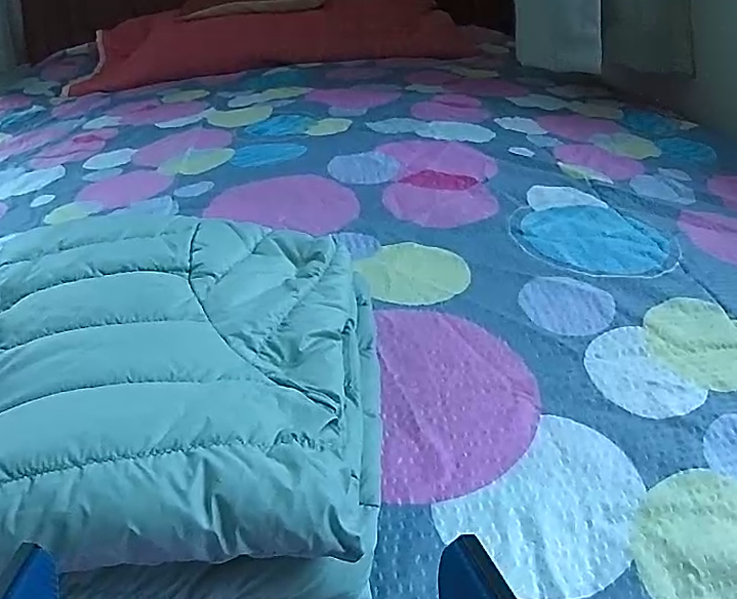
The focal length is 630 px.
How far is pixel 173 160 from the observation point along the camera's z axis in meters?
0.779

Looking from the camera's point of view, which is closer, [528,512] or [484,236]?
[528,512]

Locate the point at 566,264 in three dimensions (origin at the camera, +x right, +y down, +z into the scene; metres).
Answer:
(0.168, -0.033, 0.517)

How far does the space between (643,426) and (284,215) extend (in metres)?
0.384

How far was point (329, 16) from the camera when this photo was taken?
1.421 m

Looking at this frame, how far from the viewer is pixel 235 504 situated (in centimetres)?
20.6

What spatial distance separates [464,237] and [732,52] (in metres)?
0.713

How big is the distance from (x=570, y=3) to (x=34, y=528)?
38.85 inches

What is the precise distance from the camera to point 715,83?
0.928 m

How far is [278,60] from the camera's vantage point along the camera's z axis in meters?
1.359

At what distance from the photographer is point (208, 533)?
20.1 cm

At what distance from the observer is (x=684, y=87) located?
1015mm

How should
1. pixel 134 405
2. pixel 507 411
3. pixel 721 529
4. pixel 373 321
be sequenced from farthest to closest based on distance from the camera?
1. pixel 373 321
2. pixel 507 411
3. pixel 721 529
4. pixel 134 405

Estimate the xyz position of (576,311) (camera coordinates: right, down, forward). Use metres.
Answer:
(0.156, 0.005, 0.455)

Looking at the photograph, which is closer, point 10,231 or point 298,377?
point 298,377

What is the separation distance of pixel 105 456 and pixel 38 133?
1.020 metres

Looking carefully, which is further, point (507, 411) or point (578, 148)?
point (578, 148)

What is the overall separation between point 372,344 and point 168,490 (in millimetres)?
203

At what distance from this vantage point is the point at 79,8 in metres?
1.625

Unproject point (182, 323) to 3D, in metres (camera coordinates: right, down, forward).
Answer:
(-0.091, 0.011, 0.302)

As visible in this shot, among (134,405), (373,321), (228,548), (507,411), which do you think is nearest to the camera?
(228,548)

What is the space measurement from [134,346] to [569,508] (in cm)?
23.1

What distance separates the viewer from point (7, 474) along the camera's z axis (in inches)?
7.98
